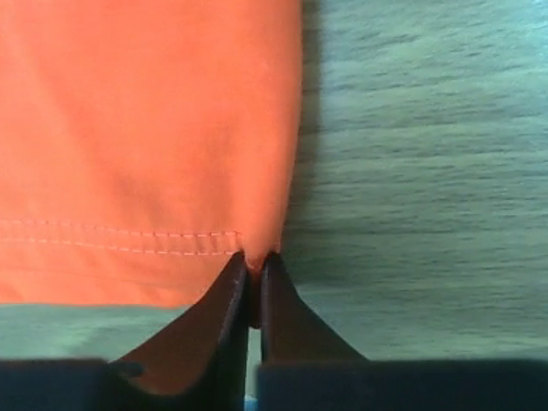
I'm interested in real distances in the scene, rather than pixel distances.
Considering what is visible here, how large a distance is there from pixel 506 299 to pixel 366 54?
2.75 inches

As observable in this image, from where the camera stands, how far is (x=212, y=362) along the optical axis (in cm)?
7.9

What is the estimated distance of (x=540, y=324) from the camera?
0.450 feet

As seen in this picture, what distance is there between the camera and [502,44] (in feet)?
0.357

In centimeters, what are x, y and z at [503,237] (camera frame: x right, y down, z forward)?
(5.4, 0.7, 12.9)

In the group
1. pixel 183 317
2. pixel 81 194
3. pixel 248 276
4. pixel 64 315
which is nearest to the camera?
pixel 183 317

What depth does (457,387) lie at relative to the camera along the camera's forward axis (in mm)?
33

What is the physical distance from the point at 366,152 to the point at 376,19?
0.100 feet

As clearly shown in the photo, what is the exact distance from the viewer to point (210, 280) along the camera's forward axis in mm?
154

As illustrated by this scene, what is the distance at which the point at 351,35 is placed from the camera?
116mm

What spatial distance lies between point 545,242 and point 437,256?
2.5 cm

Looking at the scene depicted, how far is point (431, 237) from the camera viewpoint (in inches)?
5.29

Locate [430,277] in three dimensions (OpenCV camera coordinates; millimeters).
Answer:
(40, 18, 140)

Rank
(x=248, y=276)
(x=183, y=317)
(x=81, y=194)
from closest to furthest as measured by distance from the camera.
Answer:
(x=183, y=317) → (x=248, y=276) → (x=81, y=194)

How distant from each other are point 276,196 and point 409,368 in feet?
0.332

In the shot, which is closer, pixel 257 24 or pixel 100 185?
pixel 257 24

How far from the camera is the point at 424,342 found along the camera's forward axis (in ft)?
0.493

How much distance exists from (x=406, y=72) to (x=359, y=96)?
0.011 metres

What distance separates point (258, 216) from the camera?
0.138 meters

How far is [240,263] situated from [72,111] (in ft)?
0.191

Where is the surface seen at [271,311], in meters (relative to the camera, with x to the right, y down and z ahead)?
(-0.001, 0.020, 0.102)

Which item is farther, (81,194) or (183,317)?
(81,194)

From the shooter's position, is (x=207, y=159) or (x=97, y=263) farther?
(x=97, y=263)
